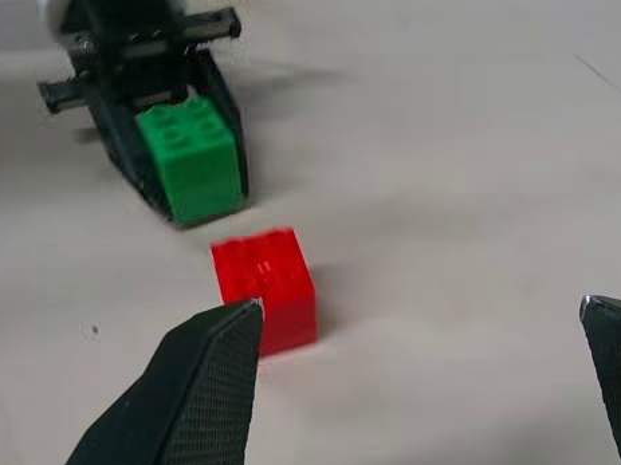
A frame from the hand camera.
Input: With a dark bar growing down from the image's top, would the green cube seen at (187, 136) stay uncovered longer than the red cube seen at (264, 267)?
Output: no
Input: If a level laser beam moves downward across the image from its top, which of the green cube seen at (187, 136) or the red cube seen at (264, 267) does it cross first?
Output: the green cube
Input: Which vertical rule-of-thirds line is the green cube seen at (187, 136) nearer to: right or left?
Output: left
